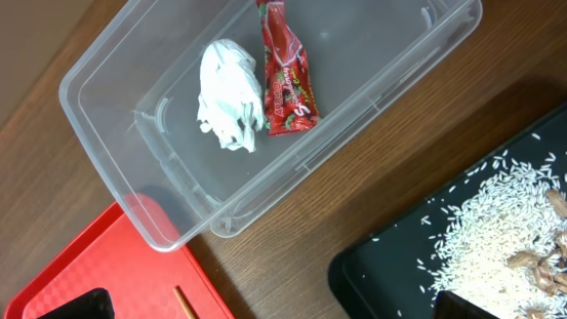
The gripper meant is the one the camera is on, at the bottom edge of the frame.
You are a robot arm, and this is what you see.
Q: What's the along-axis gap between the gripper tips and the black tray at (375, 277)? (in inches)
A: The black tray at (375, 277): 6.7 in.
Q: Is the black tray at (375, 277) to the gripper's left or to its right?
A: It's right for the black tray at (375, 277).
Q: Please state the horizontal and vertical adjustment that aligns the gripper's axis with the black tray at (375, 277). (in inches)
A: It's 3.7 in right and 5.3 in down in the gripper's frame.
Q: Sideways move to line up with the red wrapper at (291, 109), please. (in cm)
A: Just about 1.7 cm right.
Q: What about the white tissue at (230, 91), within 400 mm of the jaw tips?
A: Yes
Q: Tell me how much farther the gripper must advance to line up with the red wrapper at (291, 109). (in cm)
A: Still 24.0 cm.
